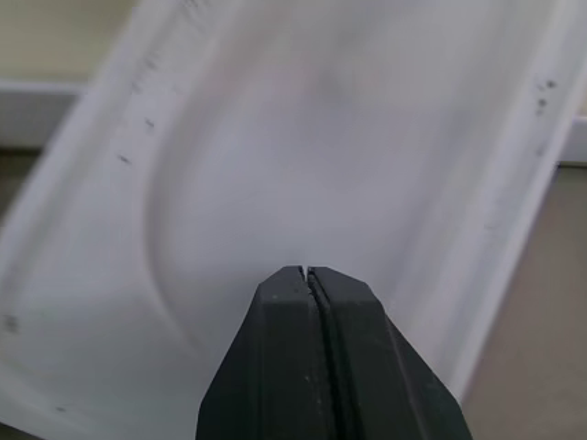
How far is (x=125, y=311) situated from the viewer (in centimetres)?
8.9

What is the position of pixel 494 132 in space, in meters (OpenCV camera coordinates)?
(0.045, -0.019, 0.126)

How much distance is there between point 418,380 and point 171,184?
0.058 meters

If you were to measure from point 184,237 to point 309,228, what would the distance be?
25mm

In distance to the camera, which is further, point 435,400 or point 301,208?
point 301,208

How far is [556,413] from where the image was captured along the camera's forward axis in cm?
13.1

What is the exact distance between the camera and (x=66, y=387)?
0.273 feet

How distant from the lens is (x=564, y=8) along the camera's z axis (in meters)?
0.137

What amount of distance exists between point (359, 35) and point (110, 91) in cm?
5.8

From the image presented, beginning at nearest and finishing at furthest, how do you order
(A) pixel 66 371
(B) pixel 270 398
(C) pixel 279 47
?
(B) pixel 270 398, (A) pixel 66 371, (C) pixel 279 47

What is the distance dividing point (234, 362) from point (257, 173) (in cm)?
4.8

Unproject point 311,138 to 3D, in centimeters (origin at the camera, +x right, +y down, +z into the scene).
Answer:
(0.4, -1.7, 11.5)

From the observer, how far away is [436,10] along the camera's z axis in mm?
132

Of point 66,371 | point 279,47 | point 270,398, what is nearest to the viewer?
point 270,398

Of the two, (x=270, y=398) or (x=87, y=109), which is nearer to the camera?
(x=270, y=398)

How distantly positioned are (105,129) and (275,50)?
0.041 m

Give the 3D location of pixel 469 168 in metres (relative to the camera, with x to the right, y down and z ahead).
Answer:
(0.038, -0.011, 0.122)

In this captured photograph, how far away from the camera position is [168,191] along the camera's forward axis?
10.1 cm

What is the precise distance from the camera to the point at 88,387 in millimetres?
84

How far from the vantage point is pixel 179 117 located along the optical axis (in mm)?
103

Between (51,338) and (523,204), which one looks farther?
(523,204)

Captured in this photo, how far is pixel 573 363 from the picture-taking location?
0.140 meters
